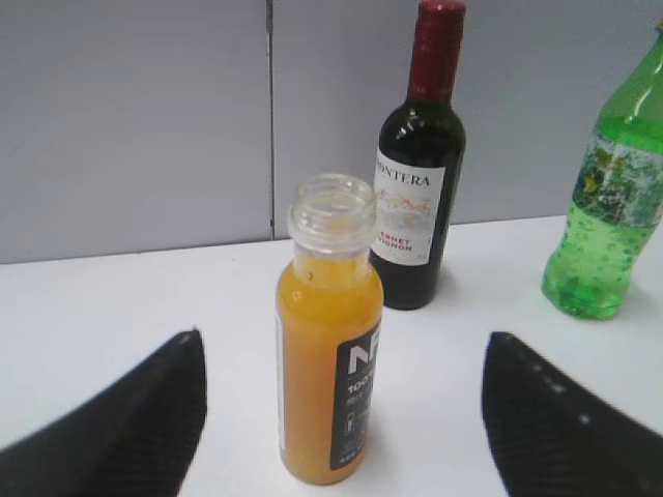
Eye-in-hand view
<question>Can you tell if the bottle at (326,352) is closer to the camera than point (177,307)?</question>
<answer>Yes</answer>
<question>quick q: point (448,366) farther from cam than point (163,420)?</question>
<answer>Yes</answer>
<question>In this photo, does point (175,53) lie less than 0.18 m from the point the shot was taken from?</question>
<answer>No</answer>
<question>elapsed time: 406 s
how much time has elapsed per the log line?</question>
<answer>The elapsed time is 406 s.</answer>
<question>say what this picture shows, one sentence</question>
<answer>A gripper's view of a juice bottle, a wine bottle and a green soda bottle on a white tabletop.</answer>
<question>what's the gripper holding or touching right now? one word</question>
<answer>Nothing</answer>
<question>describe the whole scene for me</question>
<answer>Three bottles stand on a white table in front of a grey panel: an open bottle of orange juice in the middle, a dark wine bottle with a red neck behind it, and a green soda bottle cut off at the right edge. Two blurry dark gripper fingers come in from the lower left and lower right corners.</answer>
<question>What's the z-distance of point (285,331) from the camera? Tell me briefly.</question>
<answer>0.217 m.</answer>
